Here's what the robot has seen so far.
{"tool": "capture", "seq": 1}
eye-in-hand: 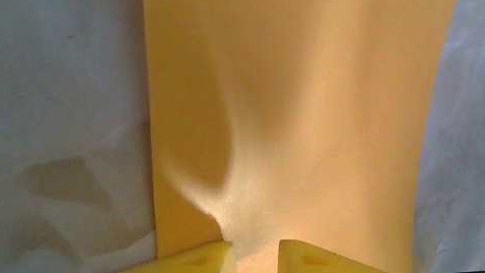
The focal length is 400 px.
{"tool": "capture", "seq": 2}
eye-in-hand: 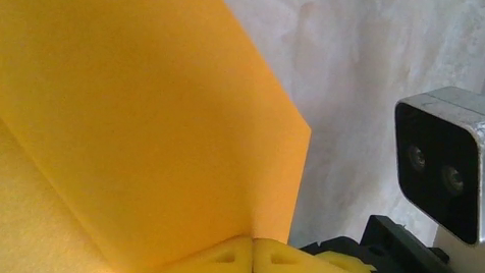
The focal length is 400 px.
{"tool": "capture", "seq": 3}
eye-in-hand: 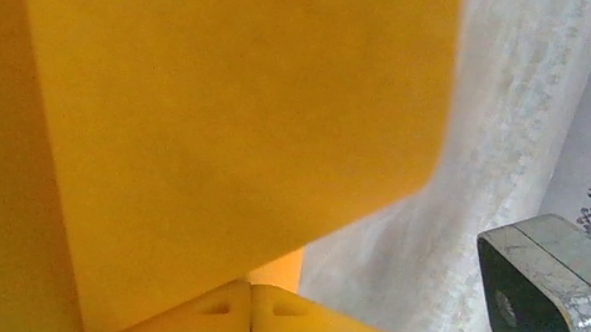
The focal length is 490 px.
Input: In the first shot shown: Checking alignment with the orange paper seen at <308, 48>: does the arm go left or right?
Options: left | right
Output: right
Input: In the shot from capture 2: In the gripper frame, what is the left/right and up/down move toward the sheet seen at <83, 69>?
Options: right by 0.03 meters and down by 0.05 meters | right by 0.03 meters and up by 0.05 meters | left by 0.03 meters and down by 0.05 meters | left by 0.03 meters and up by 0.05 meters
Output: left by 0.03 meters and up by 0.05 meters
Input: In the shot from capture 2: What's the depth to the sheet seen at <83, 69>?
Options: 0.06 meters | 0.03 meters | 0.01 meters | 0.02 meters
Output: 0.06 meters
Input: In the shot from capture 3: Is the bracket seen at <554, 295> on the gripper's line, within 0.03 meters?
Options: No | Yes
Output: No
